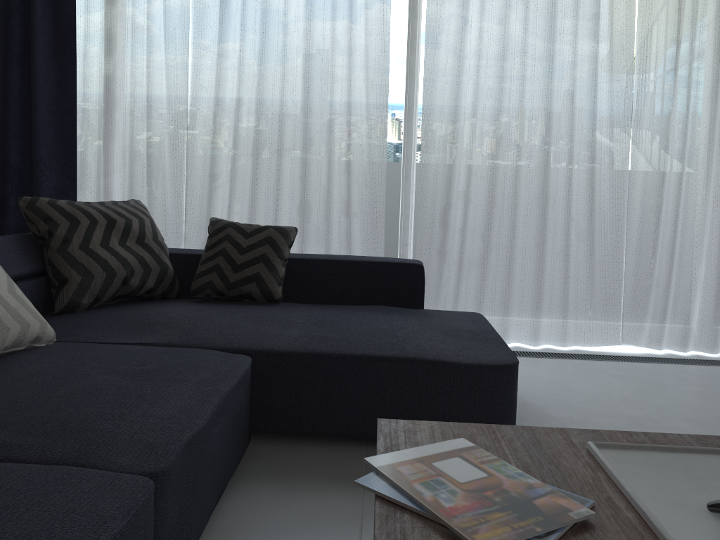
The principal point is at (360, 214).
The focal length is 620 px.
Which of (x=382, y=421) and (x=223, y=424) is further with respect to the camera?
(x=223, y=424)

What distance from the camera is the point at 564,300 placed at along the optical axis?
10.9 ft

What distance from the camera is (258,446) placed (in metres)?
1.95

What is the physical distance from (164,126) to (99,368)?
82.7 inches

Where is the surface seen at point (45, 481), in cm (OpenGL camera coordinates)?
(-53, -45, -105)

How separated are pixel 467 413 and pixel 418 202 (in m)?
1.57

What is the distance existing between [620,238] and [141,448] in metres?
2.81

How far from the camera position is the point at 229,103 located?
3462 mm

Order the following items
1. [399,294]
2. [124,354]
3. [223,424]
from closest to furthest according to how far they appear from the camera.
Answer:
[223,424] < [124,354] < [399,294]

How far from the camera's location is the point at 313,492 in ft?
5.46

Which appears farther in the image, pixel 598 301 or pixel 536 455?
pixel 598 301

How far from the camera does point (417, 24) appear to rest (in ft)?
11.3

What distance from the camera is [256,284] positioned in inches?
102

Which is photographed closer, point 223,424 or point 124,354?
point 223,424

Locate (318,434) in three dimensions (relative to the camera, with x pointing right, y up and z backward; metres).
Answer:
(-0.13, -0.70, -1.97)

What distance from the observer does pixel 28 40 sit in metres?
3.44

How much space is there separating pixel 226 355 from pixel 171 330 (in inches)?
11.6

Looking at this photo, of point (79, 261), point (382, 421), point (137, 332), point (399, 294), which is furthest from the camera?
point (399, 294)

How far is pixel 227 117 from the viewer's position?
11.3 ft

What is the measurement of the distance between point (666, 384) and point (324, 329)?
1650 mm

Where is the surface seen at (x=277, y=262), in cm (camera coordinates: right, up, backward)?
(-35, -21, -266)

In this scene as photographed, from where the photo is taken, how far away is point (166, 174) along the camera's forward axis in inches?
137

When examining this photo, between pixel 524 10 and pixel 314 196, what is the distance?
150 centimetres
